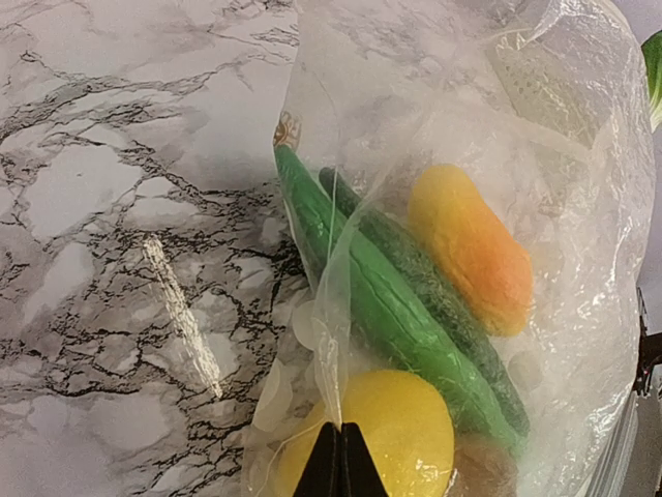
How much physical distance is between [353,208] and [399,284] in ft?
0.130

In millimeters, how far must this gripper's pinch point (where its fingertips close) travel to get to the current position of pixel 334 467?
24

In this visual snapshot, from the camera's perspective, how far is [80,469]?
0.092 m

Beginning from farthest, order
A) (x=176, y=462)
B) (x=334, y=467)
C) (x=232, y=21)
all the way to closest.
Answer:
(x=232, y=21), (x=176, y=462), (x=334, y=467)

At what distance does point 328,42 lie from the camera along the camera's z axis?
247 millimetres

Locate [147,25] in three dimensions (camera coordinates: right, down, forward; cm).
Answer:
(-11.9, -14.4, 16.4)

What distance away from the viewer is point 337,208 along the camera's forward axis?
5.78 inches

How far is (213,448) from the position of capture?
4.90 inches

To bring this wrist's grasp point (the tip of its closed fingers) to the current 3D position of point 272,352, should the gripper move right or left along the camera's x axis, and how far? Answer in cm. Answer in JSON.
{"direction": "left", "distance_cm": 3.0}

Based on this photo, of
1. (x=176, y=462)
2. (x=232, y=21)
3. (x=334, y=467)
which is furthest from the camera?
(x=232, y=21)

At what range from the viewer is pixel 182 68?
170mm

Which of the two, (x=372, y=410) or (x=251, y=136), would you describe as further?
(x=251, y=136)

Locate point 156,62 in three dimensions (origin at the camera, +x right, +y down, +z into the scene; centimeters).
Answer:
(-10.4, -11.1, 16.2)

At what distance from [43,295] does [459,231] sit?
0.198m

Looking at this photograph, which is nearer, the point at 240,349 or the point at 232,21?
the point at 240,349

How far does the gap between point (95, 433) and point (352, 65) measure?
0.287 meters

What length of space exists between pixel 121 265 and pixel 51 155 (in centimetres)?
6.6

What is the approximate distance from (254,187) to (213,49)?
0.103m

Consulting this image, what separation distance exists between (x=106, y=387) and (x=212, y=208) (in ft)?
0.307

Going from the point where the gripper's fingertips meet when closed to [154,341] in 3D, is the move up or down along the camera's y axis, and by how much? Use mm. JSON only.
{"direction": "up", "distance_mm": 18}

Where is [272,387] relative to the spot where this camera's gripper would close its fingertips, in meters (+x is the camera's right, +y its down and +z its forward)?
(-0.030, 0.006, 0.054)

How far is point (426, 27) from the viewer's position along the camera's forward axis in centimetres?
36.3

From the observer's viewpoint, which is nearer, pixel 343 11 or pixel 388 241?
pixel 388 241

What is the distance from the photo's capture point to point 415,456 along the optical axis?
109mm

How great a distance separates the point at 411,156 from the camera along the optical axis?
24.2 centimetres

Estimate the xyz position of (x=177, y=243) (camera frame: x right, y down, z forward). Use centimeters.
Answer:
(-7.1, -0.5, 14.4)

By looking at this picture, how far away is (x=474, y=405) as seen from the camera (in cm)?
14.0
